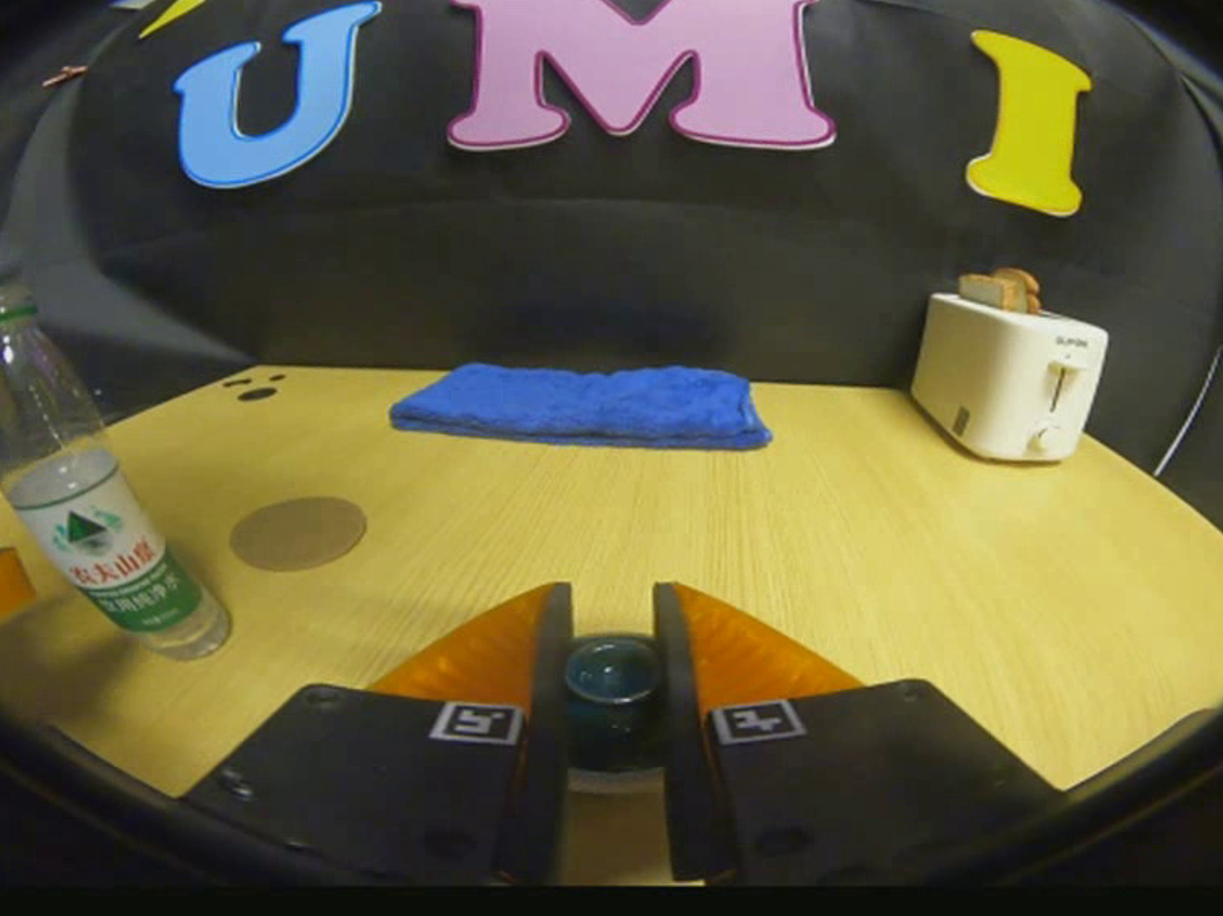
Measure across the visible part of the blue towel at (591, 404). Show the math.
True size ≈ 32.7 cm
Opposite edges: (401, 400), (753, 409)
Size in the image = √((753 - 401)² + (409 - 400)²) = 352 px
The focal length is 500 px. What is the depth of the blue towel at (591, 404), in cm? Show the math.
Distance = focal length · true size / size in the image = 500 · 32.7 / 352 = 46.4 cm
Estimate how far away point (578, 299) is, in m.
0.497
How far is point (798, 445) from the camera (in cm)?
40.3
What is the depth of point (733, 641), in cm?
10.6
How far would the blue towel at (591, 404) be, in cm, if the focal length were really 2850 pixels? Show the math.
Distance = focal length · true size / size in the image = 2850 · 32.7 / 352 = 264.8 cm
